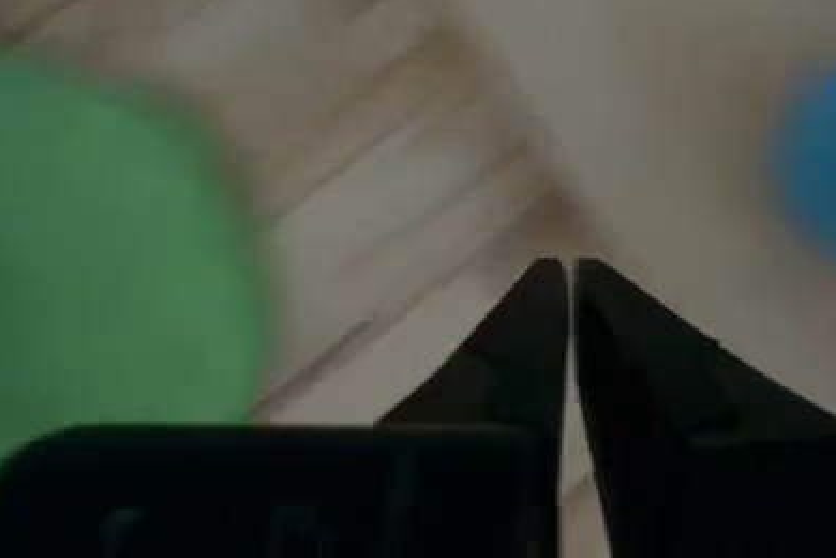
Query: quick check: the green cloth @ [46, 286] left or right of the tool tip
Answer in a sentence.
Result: To reach the green cloth @ [46, 286], the hand has to go left.
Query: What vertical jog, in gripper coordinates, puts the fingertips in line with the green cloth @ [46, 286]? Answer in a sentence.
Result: The up/down offset of the green cloth @ [46, 286] from the tool axis, in the gripper's frame, is 75 millimetres down.
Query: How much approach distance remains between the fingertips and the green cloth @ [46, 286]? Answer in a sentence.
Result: Measured along the approach axis, the fingertips are short of the green cloth @ [46, 286] by 139 millimetres.
